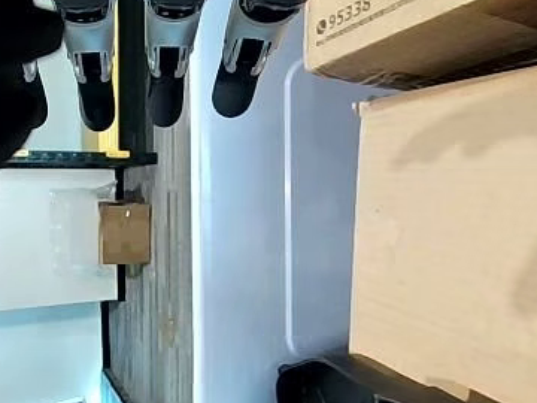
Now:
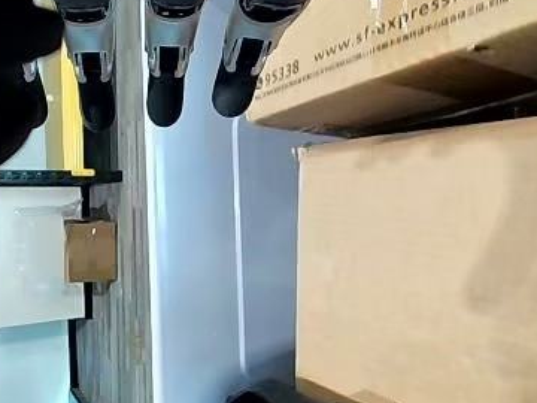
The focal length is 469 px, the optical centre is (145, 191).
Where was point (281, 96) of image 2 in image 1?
[348, 37]
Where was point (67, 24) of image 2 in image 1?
on the gripper
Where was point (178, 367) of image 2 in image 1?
[222, 335]
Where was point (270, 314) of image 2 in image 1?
[322, 283]
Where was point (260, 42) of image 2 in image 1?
on the gripper
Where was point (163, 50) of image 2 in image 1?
on the gripper
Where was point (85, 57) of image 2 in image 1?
on the gripper
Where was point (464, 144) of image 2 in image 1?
out of view
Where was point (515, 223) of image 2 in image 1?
out of view
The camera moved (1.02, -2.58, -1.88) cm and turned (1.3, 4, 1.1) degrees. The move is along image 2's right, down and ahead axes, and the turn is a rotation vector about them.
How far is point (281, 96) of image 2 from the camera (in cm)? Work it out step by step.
Match in image 1: (348, 37)
Lens distortion: small
Without the rotation = (348, 37) rotated by (-1.3, -4, -1.1) degrees = (306, 49)
Disparity in y = 49 - 96 = -47 px
Pixels from centre = 49 - 191 = -142 px
Depth = (focal length · move down - pixels from centre · move ahead) / disparity = (469 · (-2.58) - (-142) · (-1.88)) / (-47) = (-1210.02 - 266.96) / (-47) = -1476.98 / (-47) = 31.4 cm
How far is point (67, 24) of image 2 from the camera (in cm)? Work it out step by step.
Match in image 1: it moves with the camera, so can't triangulate
Estimated depth ≈ 13.1 cm
